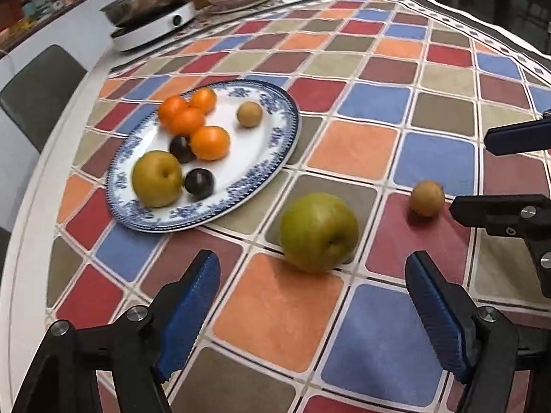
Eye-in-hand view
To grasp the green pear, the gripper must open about 0.047 m.
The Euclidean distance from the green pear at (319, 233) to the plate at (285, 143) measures 0.114 m.
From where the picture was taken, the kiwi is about 0.190 m away.
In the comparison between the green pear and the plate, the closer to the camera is the green pear.
